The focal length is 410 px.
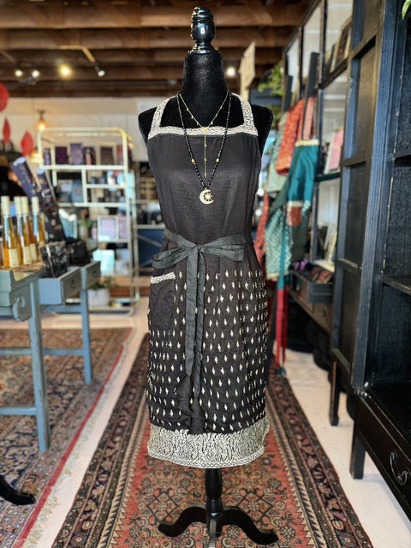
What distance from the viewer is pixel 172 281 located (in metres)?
1.10

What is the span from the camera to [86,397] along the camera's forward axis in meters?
2.38

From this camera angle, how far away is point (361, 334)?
5.09ft

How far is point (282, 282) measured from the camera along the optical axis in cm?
238

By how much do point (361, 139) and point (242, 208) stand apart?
2.90 feet

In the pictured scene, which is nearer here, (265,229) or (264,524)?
(264,524)

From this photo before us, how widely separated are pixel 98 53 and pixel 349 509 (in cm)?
570

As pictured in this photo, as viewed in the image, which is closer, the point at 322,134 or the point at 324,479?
the point at 324,479

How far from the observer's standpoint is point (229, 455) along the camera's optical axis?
3.67 ft

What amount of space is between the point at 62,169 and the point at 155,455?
3.56 m

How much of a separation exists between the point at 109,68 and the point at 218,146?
595 cm

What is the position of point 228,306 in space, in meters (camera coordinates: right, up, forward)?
(0.06, -0.08, 1.08)

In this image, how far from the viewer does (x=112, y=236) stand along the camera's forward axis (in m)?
4.29

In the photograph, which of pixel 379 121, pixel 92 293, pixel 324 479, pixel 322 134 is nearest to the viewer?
pixel 379 121

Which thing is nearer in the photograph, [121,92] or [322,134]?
[322,134]

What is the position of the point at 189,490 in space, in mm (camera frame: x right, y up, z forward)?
(-63, -859, 1621)

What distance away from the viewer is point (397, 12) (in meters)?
1.34

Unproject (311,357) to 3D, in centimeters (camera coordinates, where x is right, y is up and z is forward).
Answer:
(77, -61, 297)

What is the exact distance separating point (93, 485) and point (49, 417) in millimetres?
582

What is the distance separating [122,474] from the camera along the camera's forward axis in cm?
172

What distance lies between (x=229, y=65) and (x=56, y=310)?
479cm

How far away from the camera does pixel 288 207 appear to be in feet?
7.43

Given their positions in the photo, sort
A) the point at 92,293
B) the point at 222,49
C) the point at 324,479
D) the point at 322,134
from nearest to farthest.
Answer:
the point at 324,479 < the point at 322,134 < the point at 92,293 < the point at 222,49
